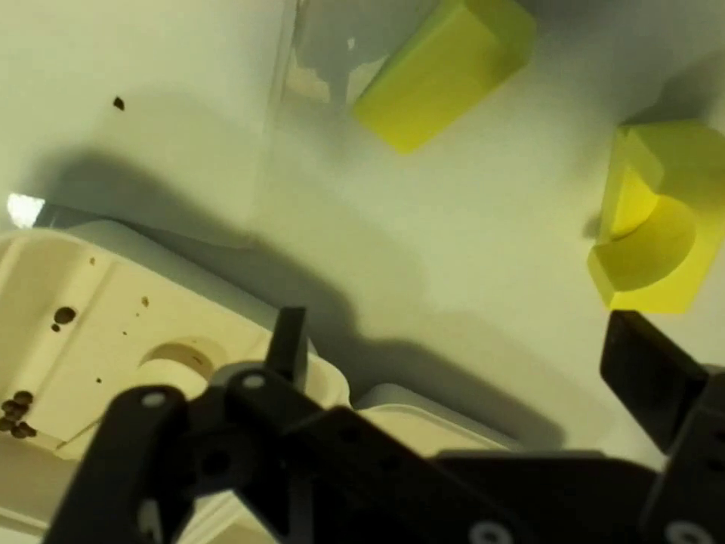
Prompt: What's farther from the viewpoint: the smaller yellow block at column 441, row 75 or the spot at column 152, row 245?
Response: The spot at column 152, row 245

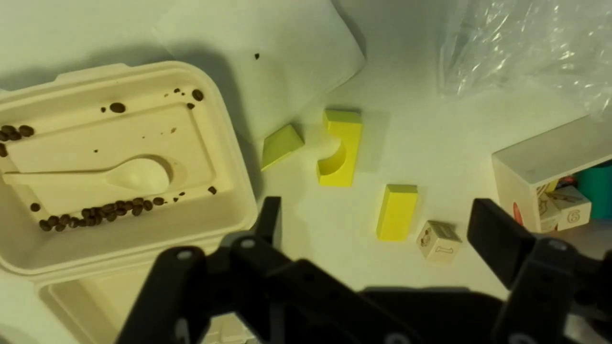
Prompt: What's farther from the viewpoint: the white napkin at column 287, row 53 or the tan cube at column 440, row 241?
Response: The tan cube

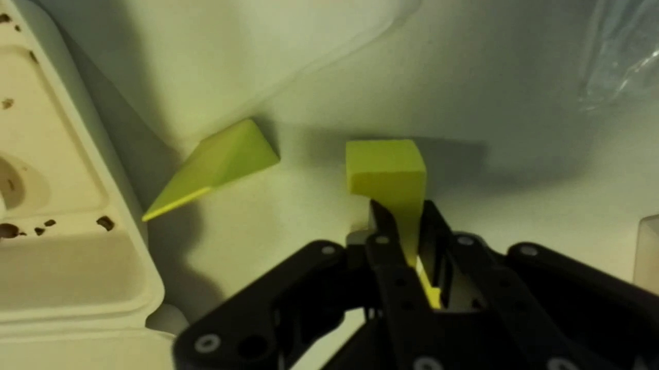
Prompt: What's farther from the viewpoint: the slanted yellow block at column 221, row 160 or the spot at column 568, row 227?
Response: The spot at column 568, row 227

